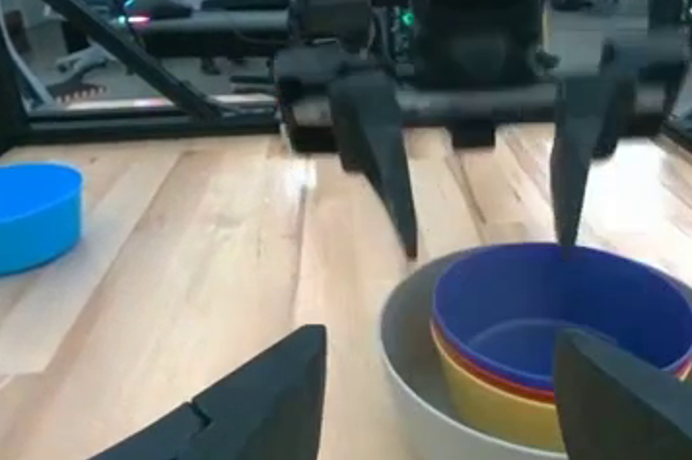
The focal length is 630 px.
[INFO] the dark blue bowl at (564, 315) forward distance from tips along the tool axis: 19cm
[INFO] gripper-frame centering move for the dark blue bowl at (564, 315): right: 8cm, down: 9cm
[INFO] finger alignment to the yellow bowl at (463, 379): right: 2cm, down: 9cm
